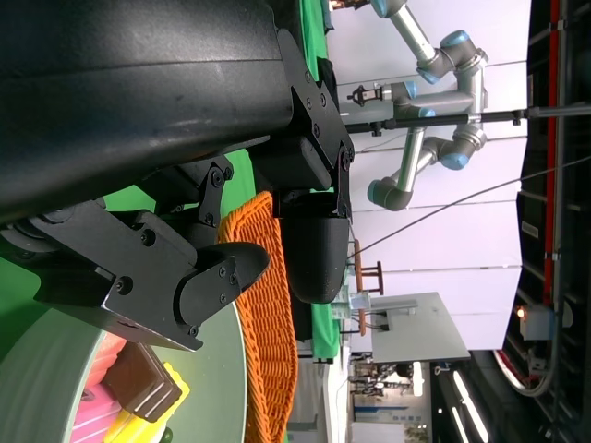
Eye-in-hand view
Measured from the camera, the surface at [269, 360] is 54.5 centimeters away.
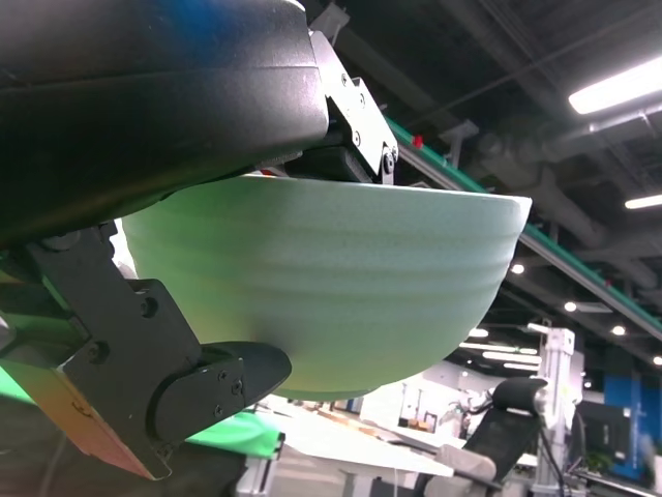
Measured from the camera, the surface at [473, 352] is 649.9 centimeters away.
